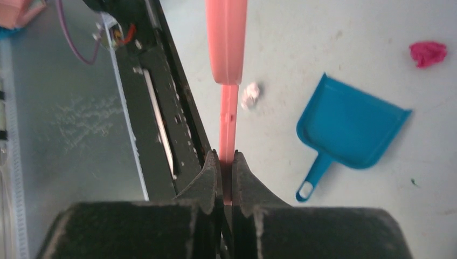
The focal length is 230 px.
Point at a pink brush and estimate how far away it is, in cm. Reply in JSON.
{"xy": [226, 11], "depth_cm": 6.5}
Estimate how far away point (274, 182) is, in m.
0.36
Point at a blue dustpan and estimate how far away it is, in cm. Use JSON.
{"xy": [350, 124], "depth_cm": 33.6}
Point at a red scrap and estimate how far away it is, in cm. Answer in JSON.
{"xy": [429, 51], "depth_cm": 30.8}
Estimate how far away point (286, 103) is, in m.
0.38
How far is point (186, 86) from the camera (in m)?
0.45
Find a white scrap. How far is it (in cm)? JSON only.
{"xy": [251, 93], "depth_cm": 38.1}
